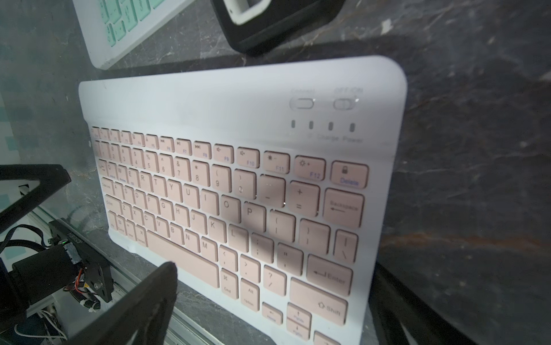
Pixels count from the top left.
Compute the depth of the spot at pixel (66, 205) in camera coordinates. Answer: 31.8 centimeters.
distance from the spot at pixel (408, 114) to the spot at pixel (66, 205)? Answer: 46.9 centimeters.
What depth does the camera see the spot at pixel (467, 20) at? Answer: 6.8 centimeters.
